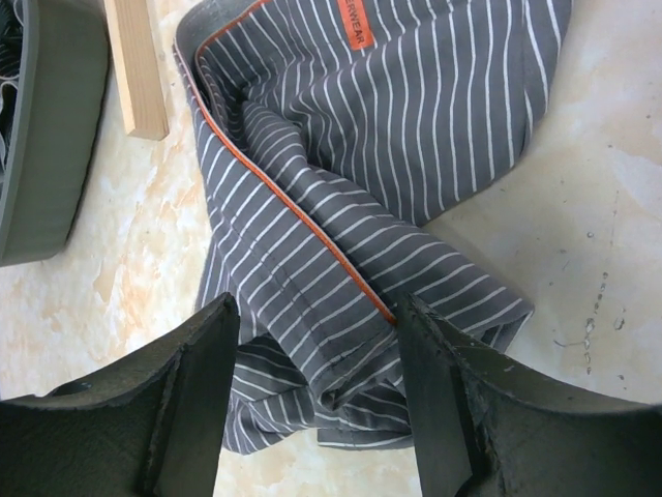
How much distance separates the camera from point (514, 422)? Give it in inches. 2.4 inches.
How much more remote from the camera is point (352, 20) than point (594, 120)? Give it in inches. 1.3 inches.
Work out how far point (32, 181) is from point (352, 20). Give it in inches. 10.5 inches.
Any idea how far point (514, 422) is from point (594, 120)? Give it in inches. 4.5 inches.
What's the 3D distance point (499, 279) to point (534, 182)? Give it in inches. 1.4 inches.
Who is nearer to the camera, point (322, 107) or point (534, 182)? Point (534, 182).
Would point (499, 279) be more than 5 inches from the camera in this shot? Yes.
If I'm looking through this camera, how far away is point (32, 181)? Give it in inches. 12.3 inches.
